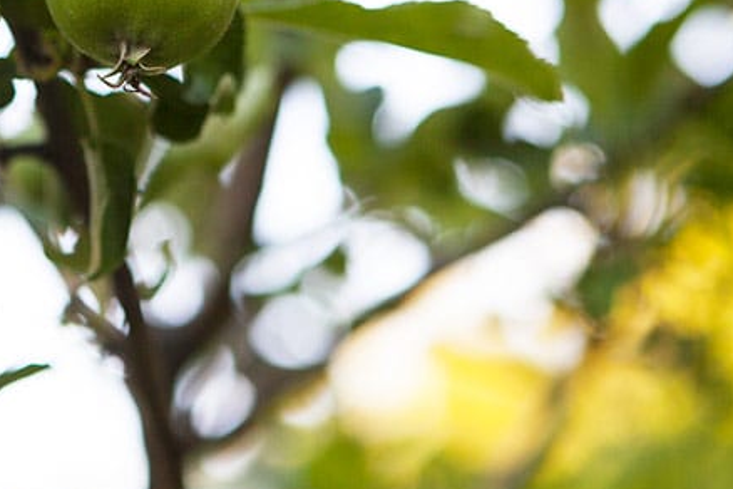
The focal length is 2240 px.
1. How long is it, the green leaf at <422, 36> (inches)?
3.1 inches
